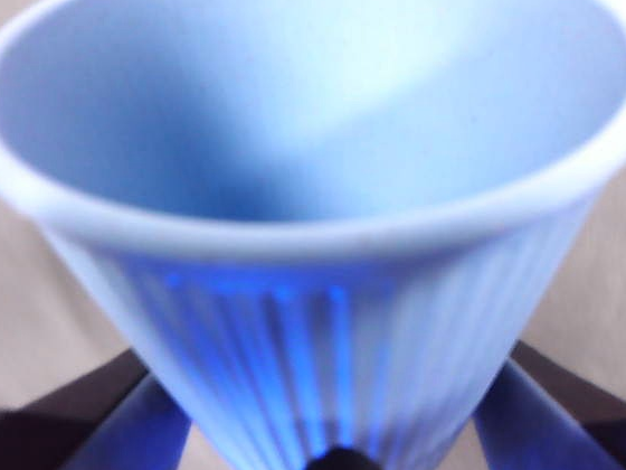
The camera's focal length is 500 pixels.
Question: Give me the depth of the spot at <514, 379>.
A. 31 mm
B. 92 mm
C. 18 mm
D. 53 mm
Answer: B

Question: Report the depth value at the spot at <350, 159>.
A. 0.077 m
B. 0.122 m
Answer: B

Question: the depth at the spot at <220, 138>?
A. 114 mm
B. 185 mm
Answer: A

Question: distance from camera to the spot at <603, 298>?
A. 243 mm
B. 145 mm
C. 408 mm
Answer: C

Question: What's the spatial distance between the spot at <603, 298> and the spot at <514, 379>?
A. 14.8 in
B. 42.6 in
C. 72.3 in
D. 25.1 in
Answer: A

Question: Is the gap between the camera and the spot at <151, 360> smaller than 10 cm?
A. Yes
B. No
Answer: A

